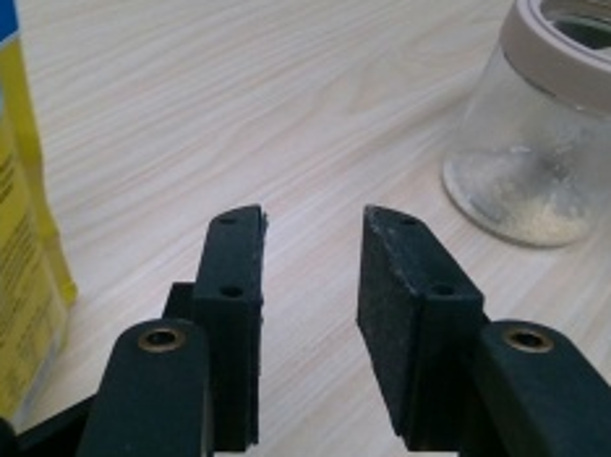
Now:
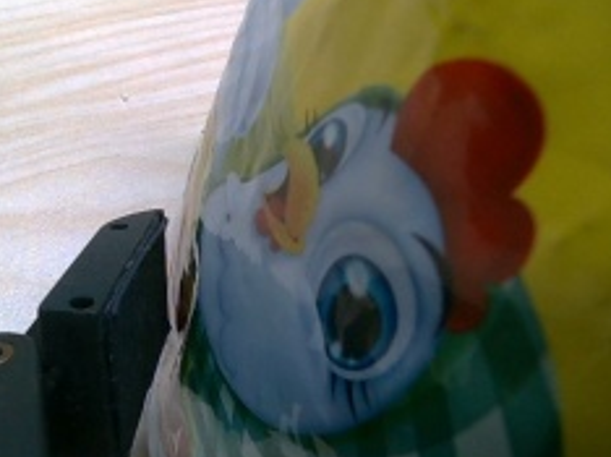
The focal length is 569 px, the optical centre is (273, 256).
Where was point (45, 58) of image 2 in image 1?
out of view
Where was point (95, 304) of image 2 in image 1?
on the gripper
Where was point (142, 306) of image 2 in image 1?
on the gripper
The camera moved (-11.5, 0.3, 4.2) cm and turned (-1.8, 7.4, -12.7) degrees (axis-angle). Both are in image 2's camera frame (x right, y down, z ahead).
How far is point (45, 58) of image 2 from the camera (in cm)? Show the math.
In image 1: out of view, so can't triangulate
Estimated depth ~ 16.7 cm
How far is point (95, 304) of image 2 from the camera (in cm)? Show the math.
In image 1: it moves with the camera, so can't triangulate
Estimated depth ~ 7.3 cm
